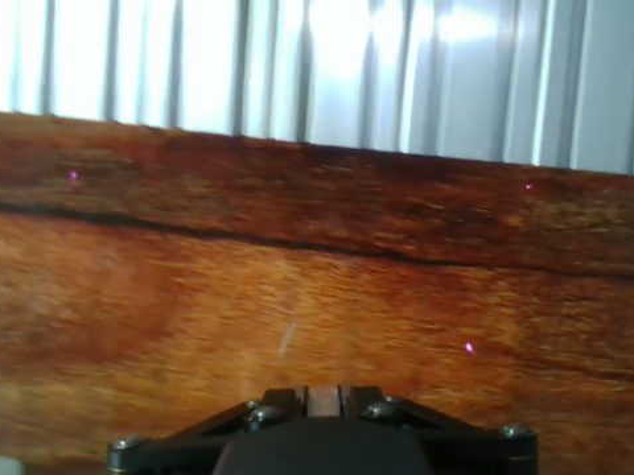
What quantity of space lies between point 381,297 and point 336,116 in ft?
0.379

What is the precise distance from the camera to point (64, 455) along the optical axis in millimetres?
388

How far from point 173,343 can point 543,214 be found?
0.243 metres

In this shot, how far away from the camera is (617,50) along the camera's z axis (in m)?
0.353

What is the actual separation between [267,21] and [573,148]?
0.202m

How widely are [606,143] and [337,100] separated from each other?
6.50 inches

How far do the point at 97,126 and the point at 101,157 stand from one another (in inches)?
0.77

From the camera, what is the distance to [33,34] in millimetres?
376

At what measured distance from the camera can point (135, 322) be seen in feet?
1.248

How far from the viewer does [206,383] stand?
0.379m

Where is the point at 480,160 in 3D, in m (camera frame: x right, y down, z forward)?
(0.100, -0.047, 0.362)

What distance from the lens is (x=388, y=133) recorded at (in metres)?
0.365

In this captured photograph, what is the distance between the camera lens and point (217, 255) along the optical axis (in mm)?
375

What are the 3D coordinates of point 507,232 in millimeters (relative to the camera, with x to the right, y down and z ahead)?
(117, -3, 363)

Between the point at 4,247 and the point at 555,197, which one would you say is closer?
the point at 555,197

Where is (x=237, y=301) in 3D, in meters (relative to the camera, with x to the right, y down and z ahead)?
(-0.050, 0.040, 0.376)

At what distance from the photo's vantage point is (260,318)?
0.375 m

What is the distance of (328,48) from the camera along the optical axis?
0.365 meters

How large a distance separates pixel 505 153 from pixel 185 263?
0.209 meters
